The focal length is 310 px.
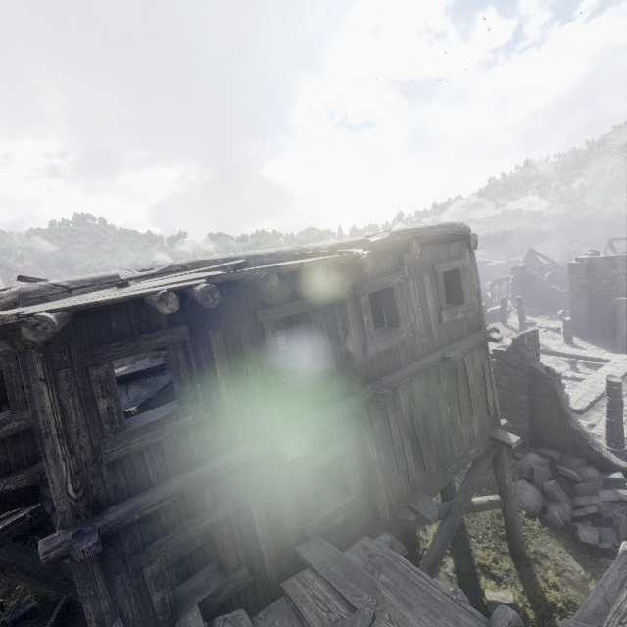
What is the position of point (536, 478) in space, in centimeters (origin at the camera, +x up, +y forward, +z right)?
(-627, 1190, 846)

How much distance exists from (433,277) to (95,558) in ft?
24.8

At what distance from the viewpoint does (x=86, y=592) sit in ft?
12.5

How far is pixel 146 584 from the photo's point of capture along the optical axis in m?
4.19

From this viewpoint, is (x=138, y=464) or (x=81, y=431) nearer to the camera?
(x=81, y=431)

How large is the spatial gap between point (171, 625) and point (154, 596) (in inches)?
20.5

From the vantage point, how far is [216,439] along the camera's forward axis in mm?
4723

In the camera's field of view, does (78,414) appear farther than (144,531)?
No

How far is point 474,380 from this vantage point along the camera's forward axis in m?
8.11

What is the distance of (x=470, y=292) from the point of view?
26.5 ft

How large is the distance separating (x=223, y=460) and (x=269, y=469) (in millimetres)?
893

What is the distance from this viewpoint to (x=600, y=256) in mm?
25578

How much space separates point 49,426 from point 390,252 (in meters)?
6.13

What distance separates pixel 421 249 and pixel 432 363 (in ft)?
8.60

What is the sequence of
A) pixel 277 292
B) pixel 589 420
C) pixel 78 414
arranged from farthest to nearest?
pixel 589 420
pixel 277 292
pixel 78 414

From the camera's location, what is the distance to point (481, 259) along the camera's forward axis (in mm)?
67625

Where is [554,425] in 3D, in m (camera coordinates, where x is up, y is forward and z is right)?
(-4.58, 12.79, 9.85)

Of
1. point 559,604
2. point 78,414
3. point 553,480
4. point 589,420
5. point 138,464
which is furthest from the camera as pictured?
point 589,420

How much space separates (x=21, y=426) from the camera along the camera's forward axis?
17.1ft

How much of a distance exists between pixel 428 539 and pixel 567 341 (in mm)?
24356

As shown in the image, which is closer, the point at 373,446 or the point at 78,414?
the point at 78,414

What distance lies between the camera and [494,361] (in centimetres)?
1405

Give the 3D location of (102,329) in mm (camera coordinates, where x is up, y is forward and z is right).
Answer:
(-207, 4008, -2699)
